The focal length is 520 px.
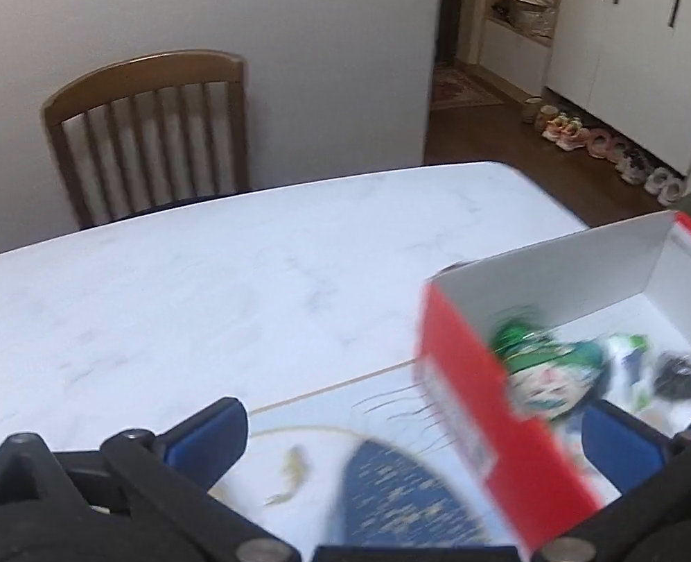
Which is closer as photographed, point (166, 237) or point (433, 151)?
point (166, 237)

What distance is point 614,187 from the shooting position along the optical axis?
6.821ft

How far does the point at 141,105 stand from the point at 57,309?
2.358 ft

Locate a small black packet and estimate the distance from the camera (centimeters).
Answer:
[679, 375], 36.7 centimeters

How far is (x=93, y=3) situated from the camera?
35.81 inches

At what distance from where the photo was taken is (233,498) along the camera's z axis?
339 millimetres

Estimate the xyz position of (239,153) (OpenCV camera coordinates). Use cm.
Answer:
(-24.7, -28.7, 114.3)

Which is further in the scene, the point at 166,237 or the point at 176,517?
the point at 166,237

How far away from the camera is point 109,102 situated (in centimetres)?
96.8

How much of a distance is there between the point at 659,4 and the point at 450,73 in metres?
1.503

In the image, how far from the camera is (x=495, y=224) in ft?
1.887

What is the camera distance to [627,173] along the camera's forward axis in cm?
208.2

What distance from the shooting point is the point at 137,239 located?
0.556 meters

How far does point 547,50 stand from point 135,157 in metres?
2.199

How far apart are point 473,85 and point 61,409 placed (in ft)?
9.750

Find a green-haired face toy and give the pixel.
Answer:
(551,372)

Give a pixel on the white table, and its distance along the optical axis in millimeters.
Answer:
[152, 295], 490 millimeters

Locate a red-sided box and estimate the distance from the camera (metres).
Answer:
(485, 420), 0.312 metres

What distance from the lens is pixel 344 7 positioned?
45.05 inches

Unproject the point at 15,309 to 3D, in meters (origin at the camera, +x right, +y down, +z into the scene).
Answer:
(-0.358, 0.029, 0.474)

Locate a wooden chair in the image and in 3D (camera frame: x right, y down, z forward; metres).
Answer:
(152, 129), at (-0.448, -0.339, 1.088)
